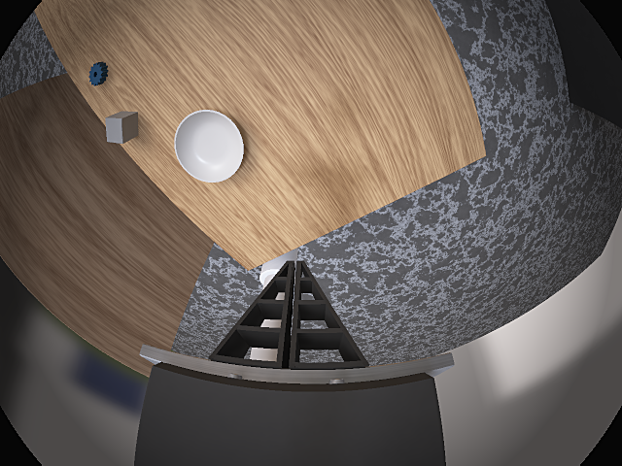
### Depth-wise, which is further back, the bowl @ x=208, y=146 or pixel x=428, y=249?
Pixel x=428, y=249.

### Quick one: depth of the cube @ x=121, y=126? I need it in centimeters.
25.4 centimeters.

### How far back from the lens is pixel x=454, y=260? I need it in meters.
1.547 meters.

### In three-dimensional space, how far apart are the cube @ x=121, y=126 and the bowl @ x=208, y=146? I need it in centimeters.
17.6 centimeters.

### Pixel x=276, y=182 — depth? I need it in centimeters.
38.7 centimeters.

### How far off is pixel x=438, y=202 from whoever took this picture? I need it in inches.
47.6 inches.

